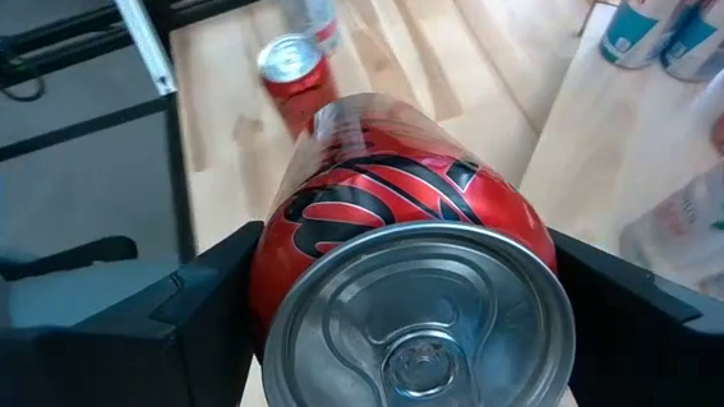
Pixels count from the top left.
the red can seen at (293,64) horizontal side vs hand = Left.
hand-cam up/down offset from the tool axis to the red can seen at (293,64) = 1.8 centimeters up.
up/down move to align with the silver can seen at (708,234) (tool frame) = 5.9 centimeters down.
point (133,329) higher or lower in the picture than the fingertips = Lower.
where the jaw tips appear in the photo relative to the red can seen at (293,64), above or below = Below.
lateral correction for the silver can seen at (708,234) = 18.3 centimeters right.
